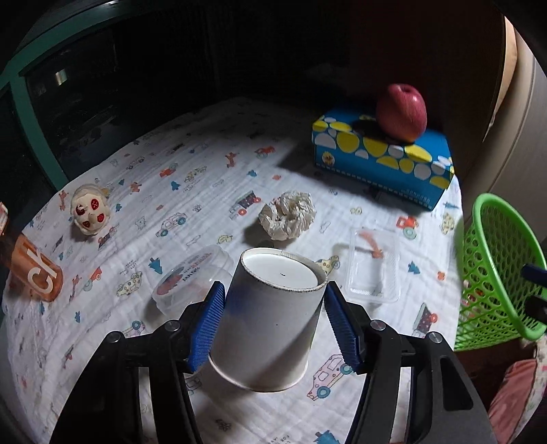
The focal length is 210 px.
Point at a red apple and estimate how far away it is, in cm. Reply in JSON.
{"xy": [402, 113], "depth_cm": 20.3}
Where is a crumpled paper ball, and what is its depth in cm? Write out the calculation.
Location: (289, 215)
Endpoints: (265, 231), (311, 200)
Size in the image = √((311 - 265)² + (231 - 200)²) = 55 px
Physical size ≈ 6.2 cm
Distance from the camera = focal length · physical size / size in the image = 210 · 6.2 / 55 = 23.7 cm
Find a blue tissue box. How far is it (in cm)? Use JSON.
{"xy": [383, 161], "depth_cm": 25.8}
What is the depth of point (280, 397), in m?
0.154
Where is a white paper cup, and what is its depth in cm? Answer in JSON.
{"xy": [270, 318], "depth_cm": 9.9}
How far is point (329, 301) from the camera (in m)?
0.110
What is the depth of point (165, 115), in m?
0.505
